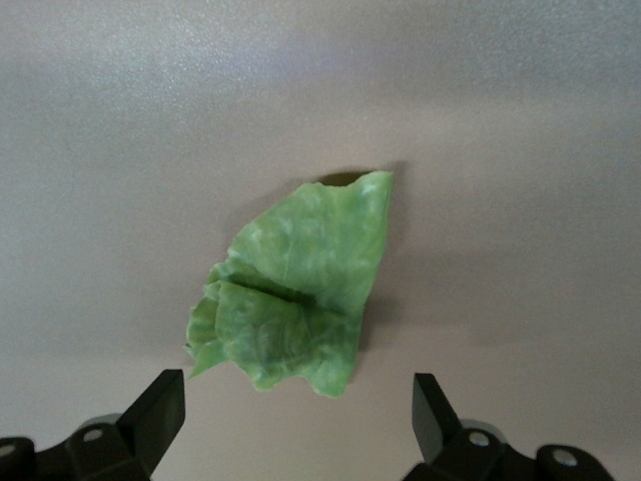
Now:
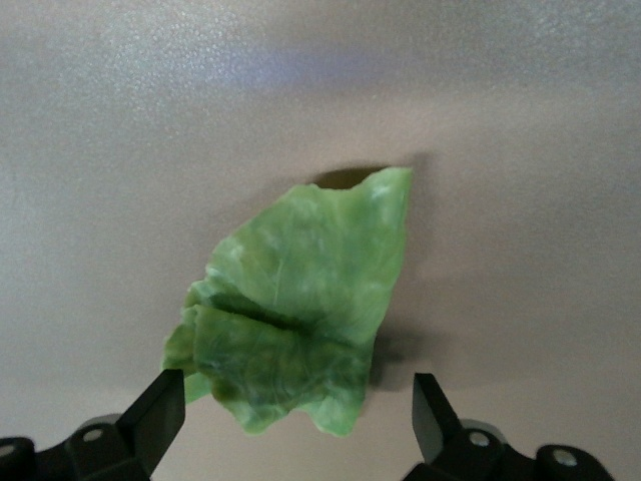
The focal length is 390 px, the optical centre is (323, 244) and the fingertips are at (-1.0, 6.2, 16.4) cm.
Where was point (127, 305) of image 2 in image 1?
[157, 283]
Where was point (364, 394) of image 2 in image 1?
[354, 357]
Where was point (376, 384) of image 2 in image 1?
[364, 348]
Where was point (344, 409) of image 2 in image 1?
[337, 371]
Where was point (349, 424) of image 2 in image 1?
[341, 385]
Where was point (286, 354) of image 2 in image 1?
[291, 321]
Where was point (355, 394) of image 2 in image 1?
[346, 357]
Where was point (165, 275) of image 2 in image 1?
[192, 257]
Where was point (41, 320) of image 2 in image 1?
[81, 297]
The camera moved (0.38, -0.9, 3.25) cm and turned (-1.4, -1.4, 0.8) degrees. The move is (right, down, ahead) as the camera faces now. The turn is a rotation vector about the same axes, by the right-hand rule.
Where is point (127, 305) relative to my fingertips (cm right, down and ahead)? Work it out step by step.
Match in image 1: (157, 283)
Lens distortion: small
Corrected for the turn = (157, 283) rotated by (1.4, 1.4, -0.8) degrees = (169, 275)
Parallax in x = 169 − 127 = 42 px
Pixels from centre = 169 − 323 = -154 px
Depth = (focal length × move right − pixels from centre × move ahead) / parallax = (390 × 0.38 − (-154) × 3.25) / 42 = (148.2 − (-500.5)) / 42 = 648.7 / 42 = 15.4 cm
Right of the camera = (x − centre x) × depth / focal length = (127 − 323) × 15.4 / 390 = -7.7 cm
Down from the camera = (y − centre y) × depth / focal length = (305 − 244) × 15.4 / 390 = 2.4 cm
From the fingertips = (right, down, depth) − fingertips = (-7.7, 2.4, 15.4) − (-1.0, 6.2, 16.4) = (-6.7, -3.8, -1.0) cm
Would the fingertips close on that exact spot? no
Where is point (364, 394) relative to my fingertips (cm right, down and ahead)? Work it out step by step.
Match in image 1: (354, 357)
Lens distortion: small
Corrected for the turn = (354, 357) rotated by (1.4, 1.4, -0.8) degrees = (365, 346)
Parallax in y = 346 − 394 = -48 px
Pixels from centre = 346 − 244 = 102 px
Depth = (focal length × move down − pixels from centre × move ahead) / parallax = (390 × (-0.9) − 102 × 3.25) / (-48) = (-351 − 331.5) / (-48) = -682.5 / (-48) = 14.2 cm
Right of the camera = (x − centre x) × depth / focal length = (364 − 323) × 14.2 / 390 = 1.5 cm
Down from the camera = (y − centre y) × depth / focal length = (394 − 244) × 14.2 / 390 = 5.5 cm
From the fingertips = (right, down, depth) − fingertips = (1.5, 5.5, 14.2) − (-1.0, 6.2, 16.4) = (2.5, -0.7, -2.2) cm
Would the fingertips close on that exact spot? maybe
